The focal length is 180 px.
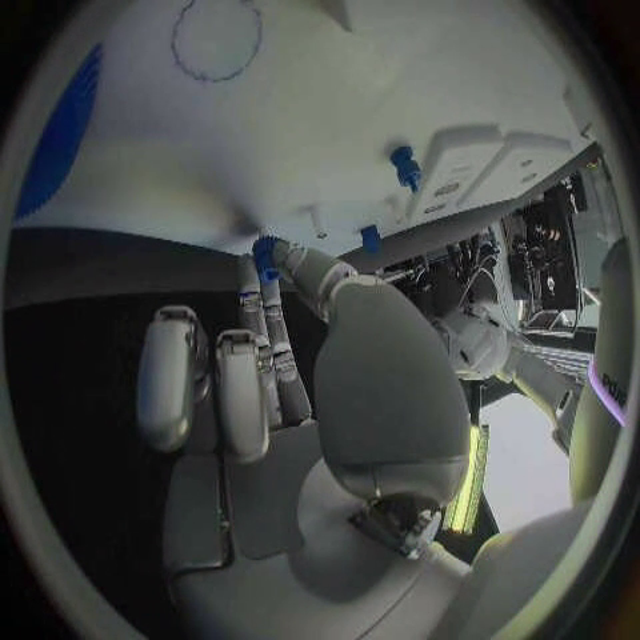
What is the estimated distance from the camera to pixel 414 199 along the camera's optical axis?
136 mm

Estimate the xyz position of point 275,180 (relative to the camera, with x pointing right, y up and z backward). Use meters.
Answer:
(-0.021, 0.059, -0.083)

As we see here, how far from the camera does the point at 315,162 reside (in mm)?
79

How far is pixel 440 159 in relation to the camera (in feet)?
0.256

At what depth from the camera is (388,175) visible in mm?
103

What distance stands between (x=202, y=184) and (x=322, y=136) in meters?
0.058

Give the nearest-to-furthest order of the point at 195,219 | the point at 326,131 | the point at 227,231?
the point at 326,131 < the point at 195,219 < the point at 227,231

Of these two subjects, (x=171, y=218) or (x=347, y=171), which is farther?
(x=347, y=171)

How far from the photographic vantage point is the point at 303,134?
0.200ft

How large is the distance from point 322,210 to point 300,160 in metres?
0.054

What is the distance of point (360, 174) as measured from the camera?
9.7cm

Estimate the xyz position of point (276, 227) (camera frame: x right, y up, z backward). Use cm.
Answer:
(-3.0, 5.7, -13.1)

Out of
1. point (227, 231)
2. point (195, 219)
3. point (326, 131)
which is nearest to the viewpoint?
point (326, 131)

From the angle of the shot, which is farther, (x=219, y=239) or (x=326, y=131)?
(x=219, y=239)

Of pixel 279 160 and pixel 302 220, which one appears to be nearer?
pixel 279 160

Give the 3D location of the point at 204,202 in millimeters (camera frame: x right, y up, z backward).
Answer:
(-58, 49, -75)

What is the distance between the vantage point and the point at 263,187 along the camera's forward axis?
3.33 inches

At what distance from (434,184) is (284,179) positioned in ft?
0.374

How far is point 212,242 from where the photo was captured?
4.43 inches

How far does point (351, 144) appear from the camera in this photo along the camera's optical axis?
7.3 cm

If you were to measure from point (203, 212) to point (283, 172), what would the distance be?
0.048 m

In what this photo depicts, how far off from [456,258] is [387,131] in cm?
78.8

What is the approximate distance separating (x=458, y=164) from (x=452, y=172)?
10 millimetres
